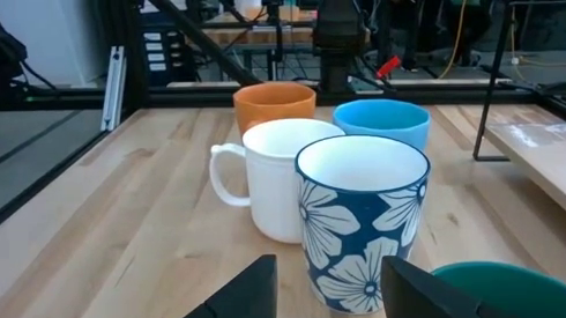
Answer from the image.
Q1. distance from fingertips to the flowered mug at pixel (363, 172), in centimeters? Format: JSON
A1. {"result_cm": 17}

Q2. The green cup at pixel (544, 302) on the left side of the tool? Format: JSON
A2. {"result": false}

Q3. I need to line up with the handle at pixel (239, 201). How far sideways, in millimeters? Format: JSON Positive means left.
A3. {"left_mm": 72}

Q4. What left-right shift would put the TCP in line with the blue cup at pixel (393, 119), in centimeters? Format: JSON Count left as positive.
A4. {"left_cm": -8}

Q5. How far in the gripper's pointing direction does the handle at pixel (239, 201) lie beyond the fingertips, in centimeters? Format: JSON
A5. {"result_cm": 24}

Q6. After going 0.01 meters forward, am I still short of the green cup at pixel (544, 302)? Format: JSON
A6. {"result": true}

